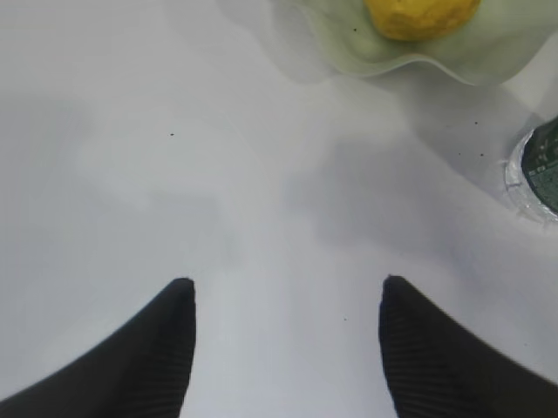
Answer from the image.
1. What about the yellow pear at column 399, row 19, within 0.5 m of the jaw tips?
yes
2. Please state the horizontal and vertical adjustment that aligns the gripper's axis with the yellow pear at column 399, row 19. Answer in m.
Aligning the claw with the yellow pear at column 399, row 19 in the gripper frame takes 0.066 m to the right and 0.078 m up.
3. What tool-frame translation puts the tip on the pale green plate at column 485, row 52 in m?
Roughly 0.121 m to the right, 0.060 m up and 0.174 m forward.
